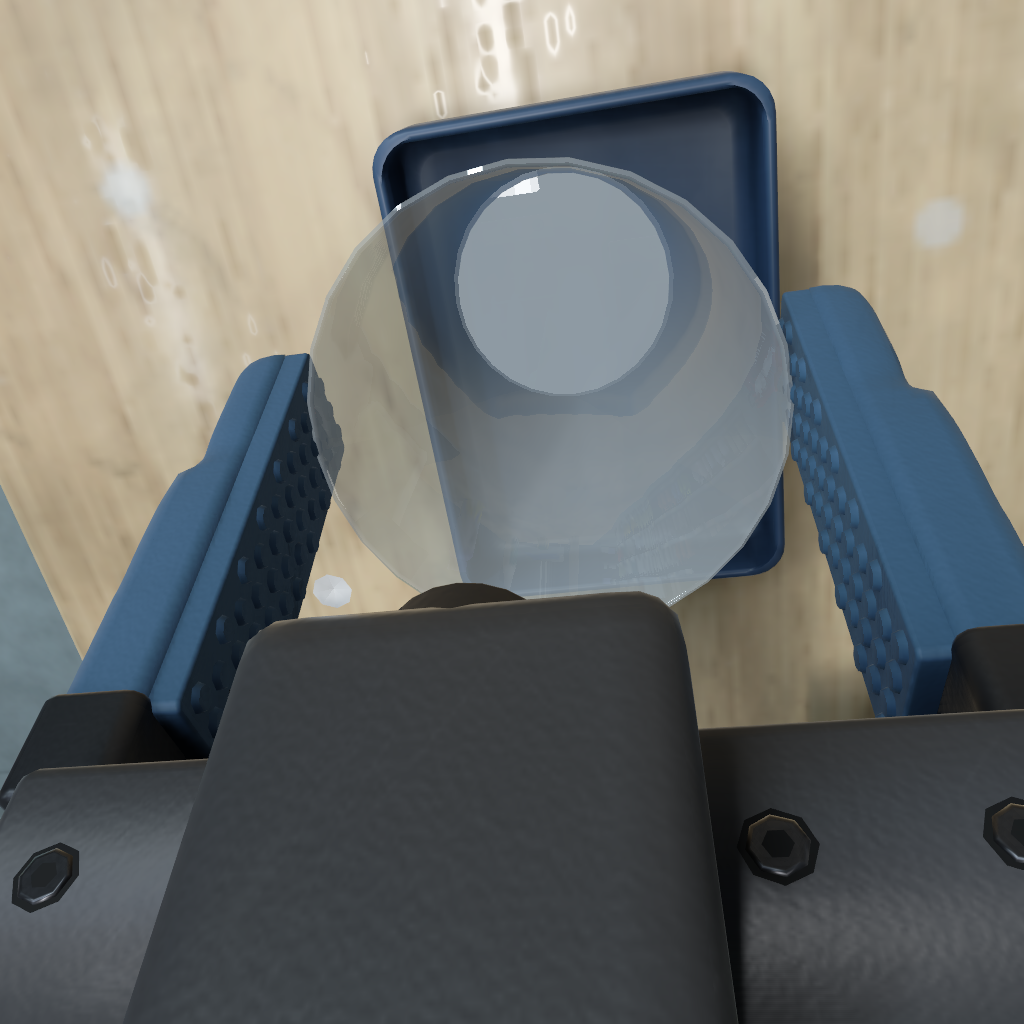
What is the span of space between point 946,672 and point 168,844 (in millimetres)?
62

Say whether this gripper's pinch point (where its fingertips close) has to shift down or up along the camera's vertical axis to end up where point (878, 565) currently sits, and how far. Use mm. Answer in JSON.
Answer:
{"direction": "down", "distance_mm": 25}

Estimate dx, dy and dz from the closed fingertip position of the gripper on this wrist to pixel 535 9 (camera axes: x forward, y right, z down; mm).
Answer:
(99, 1, -109)

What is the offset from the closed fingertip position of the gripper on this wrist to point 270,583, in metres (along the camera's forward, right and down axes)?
(-0.023, -0.033, 0.028)

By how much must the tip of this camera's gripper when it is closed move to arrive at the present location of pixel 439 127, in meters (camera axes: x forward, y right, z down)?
(0.091, -0.023, -0.075)

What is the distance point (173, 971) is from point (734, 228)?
0.241m

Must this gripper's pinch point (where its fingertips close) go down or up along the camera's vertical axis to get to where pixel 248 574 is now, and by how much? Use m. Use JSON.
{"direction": "down", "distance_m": 0.027}

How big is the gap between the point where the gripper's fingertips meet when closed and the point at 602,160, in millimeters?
136

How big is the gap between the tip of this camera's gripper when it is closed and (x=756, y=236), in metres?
0.140

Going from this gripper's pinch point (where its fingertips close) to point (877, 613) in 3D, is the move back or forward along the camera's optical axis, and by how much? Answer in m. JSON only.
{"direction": "back", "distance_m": 0.046}

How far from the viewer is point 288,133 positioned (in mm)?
244

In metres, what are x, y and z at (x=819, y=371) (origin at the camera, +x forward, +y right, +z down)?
(0.102, 0.035, -0.016)

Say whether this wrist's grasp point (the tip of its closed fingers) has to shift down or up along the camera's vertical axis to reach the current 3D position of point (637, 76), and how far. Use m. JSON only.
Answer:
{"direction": "up", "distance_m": 0.094}

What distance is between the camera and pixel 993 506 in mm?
82

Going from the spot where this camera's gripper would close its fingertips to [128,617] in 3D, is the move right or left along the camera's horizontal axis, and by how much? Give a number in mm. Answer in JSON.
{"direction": "left", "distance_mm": 44}

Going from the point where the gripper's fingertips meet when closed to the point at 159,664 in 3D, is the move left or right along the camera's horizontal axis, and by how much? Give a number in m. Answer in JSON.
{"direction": "left", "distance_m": 0.039}

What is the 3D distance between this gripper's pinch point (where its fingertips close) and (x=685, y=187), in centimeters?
13.9

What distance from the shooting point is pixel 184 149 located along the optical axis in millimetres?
248

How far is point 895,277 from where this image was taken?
250 millimetres

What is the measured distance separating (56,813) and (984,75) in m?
0.259
